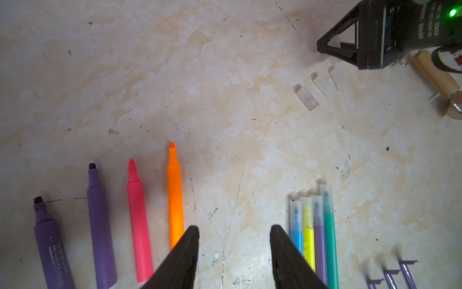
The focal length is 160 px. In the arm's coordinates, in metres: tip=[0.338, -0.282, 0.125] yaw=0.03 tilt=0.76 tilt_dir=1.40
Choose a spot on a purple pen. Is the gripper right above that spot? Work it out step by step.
Purple pen: at (101, 239)
Where the gripper would land: (216, 212)
Error right in the image ≈ -0.117 m
Error up in the image ≈ -0.021 m
Image right, in the arm's axes = (cos(yaw), sin(yaw)) = (cos(0.03), sin(0.03)) = (1.000, 0.030)
Image up, in the arm's axes = (-sin(yaw), cos(yaw)) = (-0.030, 1.000)
Move = error right * image right + error up * image up = -0.117 * (1.000, 0.030) + (-0.021) * (-0.030, 1.000) = (-0.116, -0.025) m
Goal = tip + move = (0.338, -0.282) + (-0.116, -0.025) = (0.222, -0.307) m
Length of the move = sqrt((-0.116)^2 + (-0.025)^2) = 0.119 m
Lined up (within 0.02 m)? 0.119 >= 0.02, so no
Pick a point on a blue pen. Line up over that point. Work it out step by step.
Blue pen: at (296, 204)
Where the gripper would land: (216, 212)
Error right in the image ≈ 0.103 m
Error up in the image ≈ 0.008 m
Image right, in the arm's axes = (cos(yaw), sin(yaw)) = (cos(0.03), sin(0.03)) = (1.000, 0.030)
Image up, in the arm's axes = (-sin(yaw), cos(yaw)) = (-0.030, 1.000)
Move = error right * image right + error up * image up = 0.103 * (1.000, 0.030) + 0.008 * (-0.030, 1.000) = (0.103, 0.011) m
Goal = tip + move = (0.338, -0.282) + (0.103, 0.011) = (0.441, -0.271) m
Length of the move = sqrt(0.103^2 + 0.011^2) = 0.104 m
Lined up before the move (within 0.02 m)? 0.104 >= 0.02, so no
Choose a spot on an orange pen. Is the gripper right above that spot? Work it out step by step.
Orange pen: at (174, 169)
Where the gripper would land: (216, 212)
Error right in the image ≈ -0.052 m
Error up in the image ≈ 0.047 m
Image right, in the arm's axes = (cos(yaw), sin(yaw)) = (cos(0.03), sin(0.03)) = (1.000, 0.030)
Image up, in the arm's axes = (-sin(yaw), cos(yaw)) = (-0.030, 1.000)
Move = error right * image right + error up * image up = -0.052 * (1.000, 0.030) + 0.047 * (-0.030, 1.000) = (-0.053, 0.045) m
Goal = tip + move = (0.338, -0.282) + (-0.053, 0.045) = (0.285, -0.237) m
Length of the move = sqrt((-0.053)^2 + 0.045^2) = 0.070 m
Lined up (within 0.02 m)? 0.070 >= 0.02, so no
